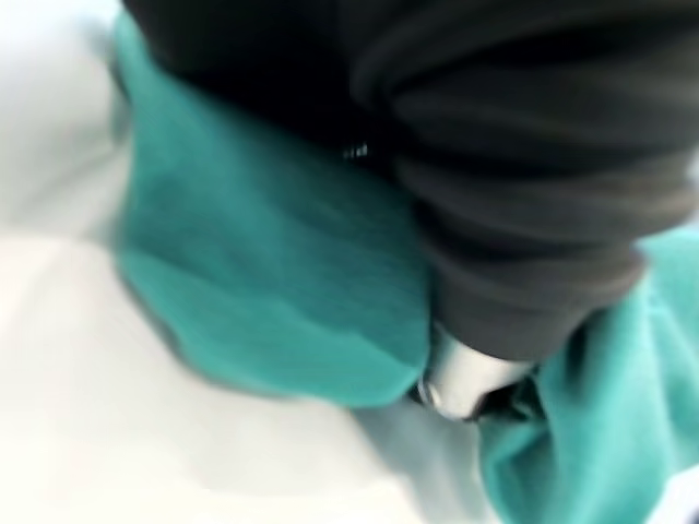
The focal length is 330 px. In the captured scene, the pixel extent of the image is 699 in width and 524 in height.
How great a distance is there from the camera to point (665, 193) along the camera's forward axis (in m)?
0.062

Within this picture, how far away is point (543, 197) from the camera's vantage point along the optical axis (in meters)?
0.063

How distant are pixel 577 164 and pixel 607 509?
107 mm

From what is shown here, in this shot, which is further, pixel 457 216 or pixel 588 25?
pixel 457 216

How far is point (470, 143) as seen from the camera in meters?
0.065

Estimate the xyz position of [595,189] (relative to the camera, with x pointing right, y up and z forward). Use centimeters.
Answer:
(4.4, 1.5, 6.2)

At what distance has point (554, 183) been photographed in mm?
63

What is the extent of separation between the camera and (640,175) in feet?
0.200

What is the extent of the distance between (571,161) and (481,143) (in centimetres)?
1.6

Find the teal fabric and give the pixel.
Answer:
(262, 262)

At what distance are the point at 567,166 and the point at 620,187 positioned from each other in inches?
0.42

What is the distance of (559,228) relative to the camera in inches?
2.58

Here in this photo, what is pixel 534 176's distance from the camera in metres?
0.064

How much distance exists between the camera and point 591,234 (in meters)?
0.066

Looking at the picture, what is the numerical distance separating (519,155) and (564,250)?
0.025 meters

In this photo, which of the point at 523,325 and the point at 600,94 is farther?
the point at 523,325

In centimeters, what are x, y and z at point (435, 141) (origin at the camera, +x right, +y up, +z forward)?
(1.6, 2.7, 6.9)
